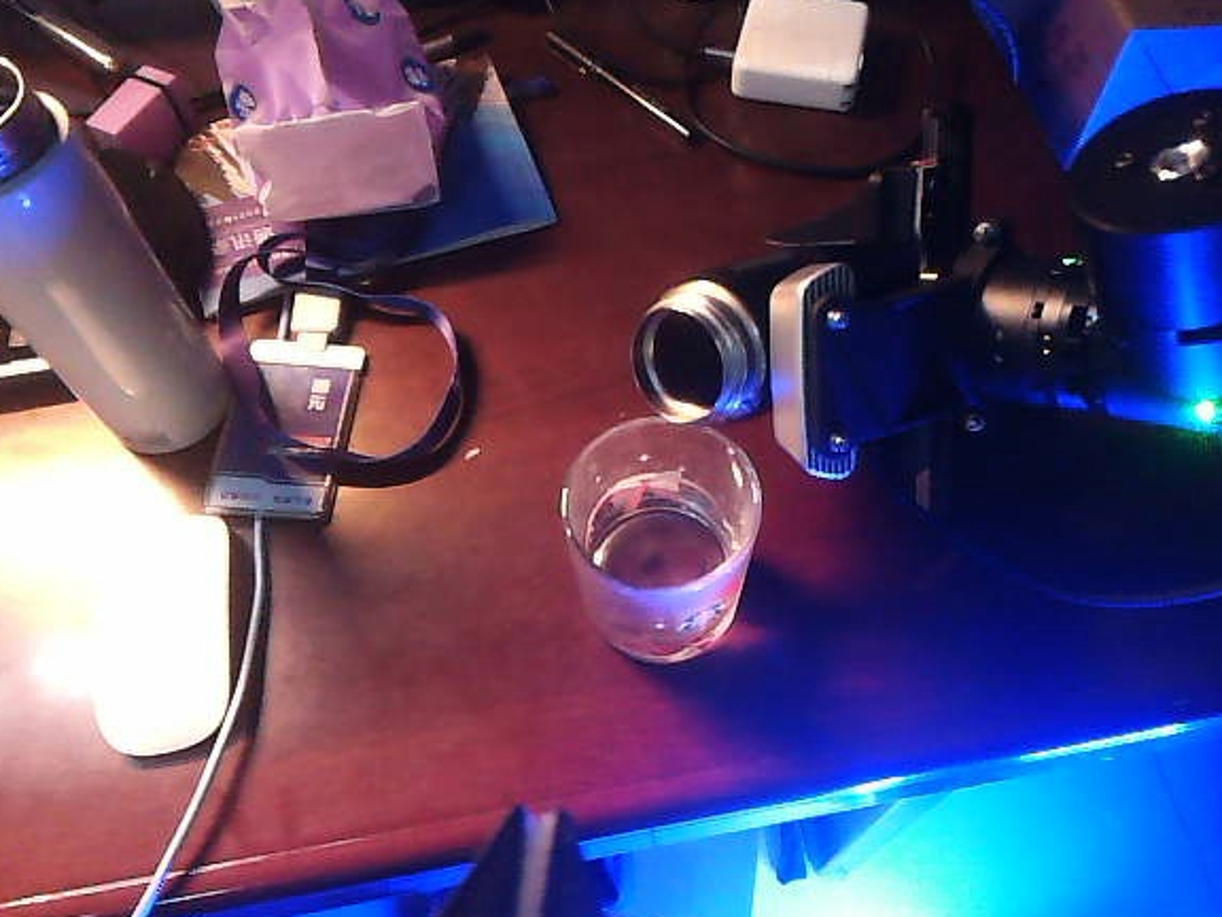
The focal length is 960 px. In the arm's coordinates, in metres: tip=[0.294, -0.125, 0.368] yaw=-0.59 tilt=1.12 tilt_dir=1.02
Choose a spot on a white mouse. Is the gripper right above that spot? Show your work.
White mouse: pixel (164, 639)
Where the gripper would land: below the image
Gap right in the image ≈ -0.228 m
Gap up in the image ≈ 0.150 m
Image right, in the arm's axes = (cos(yaw), sin(yaw)) = (cos(-0.59), sin(-0.59)) = (0.831, -0.556)
Image up, in the arm's axes = (-sin(yaw), cos(yaw)) = (0.556, 0.831)
Move = gap right · image right + gap up · image up = -0.228 · (0.831, -0.556) + 0.150 · (0.556, 0.831) = (-0.106, 0.251) m
New position = tip + move = (0.294, -0.125) + (-0.106, 0.251) = (0.188, 0.126) m
Length of the move = √((-0.106)² + 0.251²) = 0.272 m
Lined up (within 0.02 m)? 0.272 ≥ 0.02, so no
